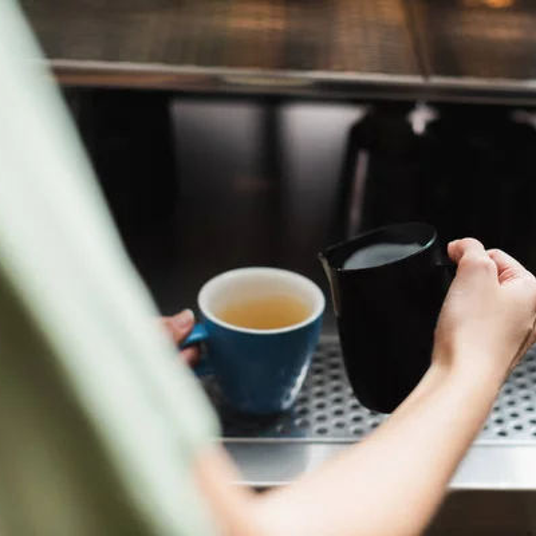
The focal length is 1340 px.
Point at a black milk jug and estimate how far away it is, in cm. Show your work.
Location: (387, 308)
Opposite edges: (379, 410), (393, 225)
Span in the image = sqrt((393 - 379)^2 + (410 - 225)^2) = 186 px
Physical span ≈ 11.9 cm
Distance from the camera = focal length * physical span / span in the image = 1340 * 11.9 / 186 = 85.7 cm
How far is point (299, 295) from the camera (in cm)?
94.8
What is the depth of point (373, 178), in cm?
112.0
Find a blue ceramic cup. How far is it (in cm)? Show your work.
Location: (257, 350)
Opposite edges: (255, 268), (260, 414)
Span in the image = sqrt((260 - 255)^2 + (414 - 268)^2) = 146 px
Physical span ≈ 10.2 cm
Distance from the camera = focal length * physical span / span in the image = 1340 * 10.2 / 146 = 93.6 cm
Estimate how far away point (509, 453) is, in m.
0.950
